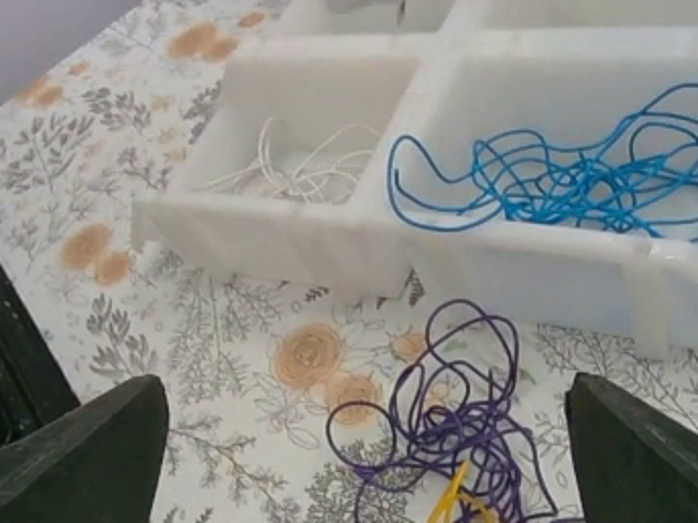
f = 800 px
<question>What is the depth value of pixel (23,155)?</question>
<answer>About 26.2 inches.</answer>
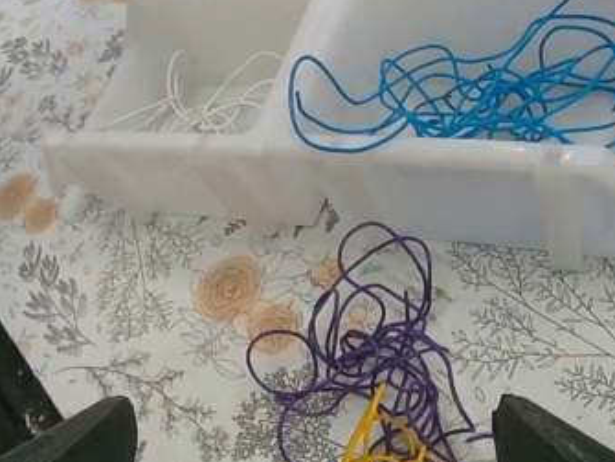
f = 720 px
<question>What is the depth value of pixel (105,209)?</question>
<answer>About 18.4 inches.</answer>
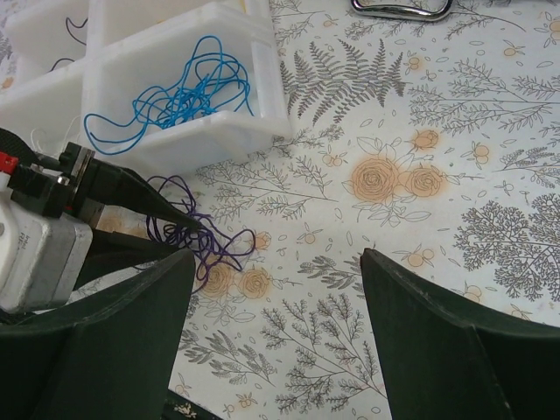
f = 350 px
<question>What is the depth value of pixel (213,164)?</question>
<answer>About 14.1 inches.</answer>
